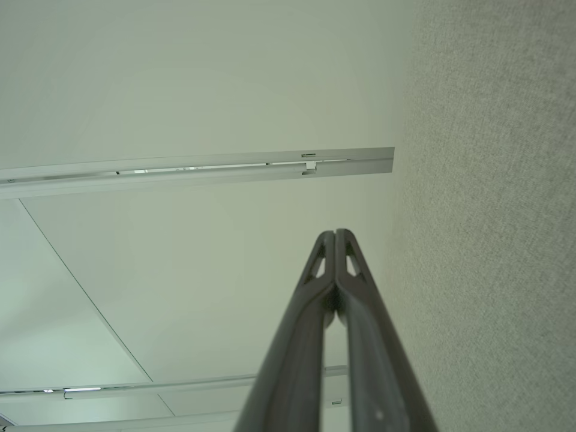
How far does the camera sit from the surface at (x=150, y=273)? Depth: 95.5cm.
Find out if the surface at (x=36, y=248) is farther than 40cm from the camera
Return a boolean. true
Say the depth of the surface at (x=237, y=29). I'd say 59.5cm.
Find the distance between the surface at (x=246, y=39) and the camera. That's 60.3cm.
